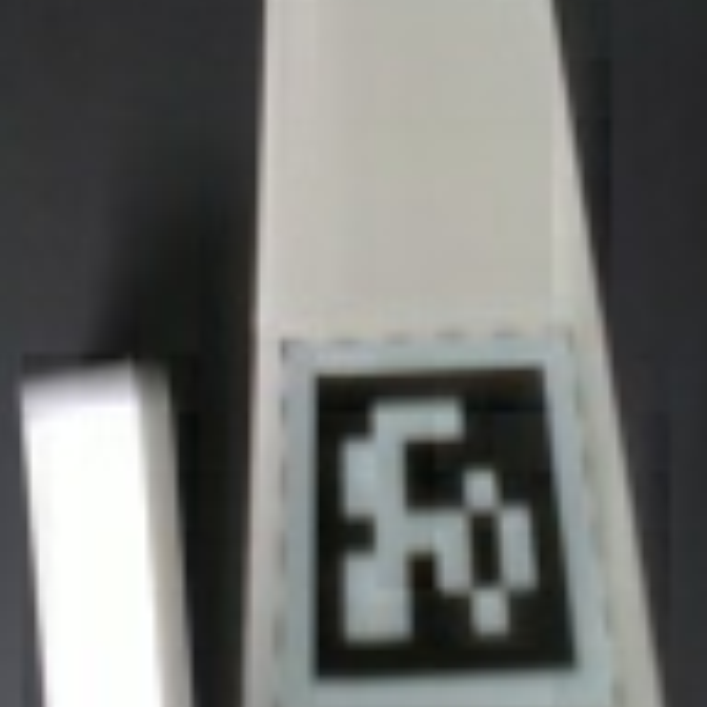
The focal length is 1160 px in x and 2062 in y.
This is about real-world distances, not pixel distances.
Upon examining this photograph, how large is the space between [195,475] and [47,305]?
1.38 inches

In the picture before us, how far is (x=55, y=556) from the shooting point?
205 mm

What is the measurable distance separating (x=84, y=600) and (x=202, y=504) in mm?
36

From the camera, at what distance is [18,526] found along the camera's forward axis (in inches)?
9.35

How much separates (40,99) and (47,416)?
1.90 inches

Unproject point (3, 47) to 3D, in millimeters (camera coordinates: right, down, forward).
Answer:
(-70, -34, 238)

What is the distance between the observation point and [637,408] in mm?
234

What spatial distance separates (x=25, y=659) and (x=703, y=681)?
0.14 meters

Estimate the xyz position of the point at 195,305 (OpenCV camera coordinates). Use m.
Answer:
(-0.032, -0.005, 0.237)

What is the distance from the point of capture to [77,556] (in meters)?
0.20

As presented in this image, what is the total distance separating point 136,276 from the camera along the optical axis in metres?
0.24

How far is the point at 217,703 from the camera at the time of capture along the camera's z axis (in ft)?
0.78

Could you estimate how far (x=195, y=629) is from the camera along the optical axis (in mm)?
237

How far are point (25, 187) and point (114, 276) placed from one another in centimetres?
2.0

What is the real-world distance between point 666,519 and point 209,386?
0.09 meters

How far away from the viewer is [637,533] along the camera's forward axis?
23.4 cm

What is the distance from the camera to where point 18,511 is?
0.24 m

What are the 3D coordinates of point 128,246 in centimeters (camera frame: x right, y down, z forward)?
(-4.5, -1.2, 23.7)
